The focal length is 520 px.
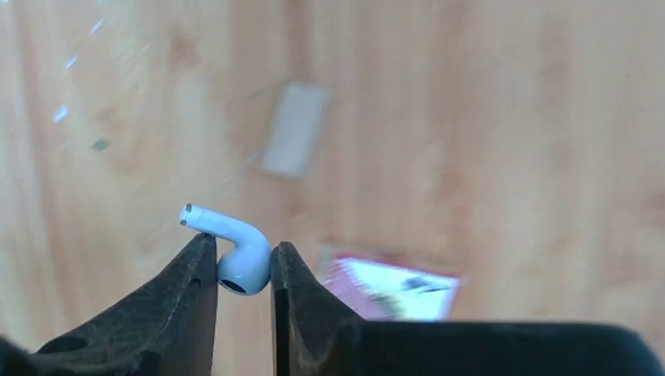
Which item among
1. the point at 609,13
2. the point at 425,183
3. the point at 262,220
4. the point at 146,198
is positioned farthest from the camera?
the point at 609,13

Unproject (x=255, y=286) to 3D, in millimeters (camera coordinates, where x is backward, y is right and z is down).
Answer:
(-138, -21, 27)

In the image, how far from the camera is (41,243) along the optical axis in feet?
0.838

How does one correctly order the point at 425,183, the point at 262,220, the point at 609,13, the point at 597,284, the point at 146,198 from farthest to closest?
the point at 597,284 → the point at 609,13 → the point at 425,183 → the point at 262,220 → the point at 146,198

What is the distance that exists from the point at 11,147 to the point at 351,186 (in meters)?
0.190

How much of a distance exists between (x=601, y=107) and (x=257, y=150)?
245mm

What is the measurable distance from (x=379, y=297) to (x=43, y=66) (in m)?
0.228

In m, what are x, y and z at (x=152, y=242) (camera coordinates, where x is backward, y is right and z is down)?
(-0.279, -0.101, 0.030)

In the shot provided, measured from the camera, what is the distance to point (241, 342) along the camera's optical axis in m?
0.315

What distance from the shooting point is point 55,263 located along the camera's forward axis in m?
0.261

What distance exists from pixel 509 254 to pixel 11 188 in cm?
31.9

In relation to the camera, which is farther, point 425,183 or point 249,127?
point 425,183

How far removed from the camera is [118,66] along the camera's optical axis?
25.1 cm

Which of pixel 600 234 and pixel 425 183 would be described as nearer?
pixel 425 183

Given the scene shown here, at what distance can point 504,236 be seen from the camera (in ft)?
1.228

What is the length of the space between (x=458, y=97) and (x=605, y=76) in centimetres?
11.5

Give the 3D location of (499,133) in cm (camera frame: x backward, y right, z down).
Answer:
(-35.2, 10.7, -3.5)

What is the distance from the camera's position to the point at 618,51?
374mm

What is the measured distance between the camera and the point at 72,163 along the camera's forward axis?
25.3cm

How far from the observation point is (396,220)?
13.28 inches

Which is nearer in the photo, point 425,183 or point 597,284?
point 425,183

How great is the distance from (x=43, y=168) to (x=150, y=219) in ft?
0.202

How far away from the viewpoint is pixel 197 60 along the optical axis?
26.7cm
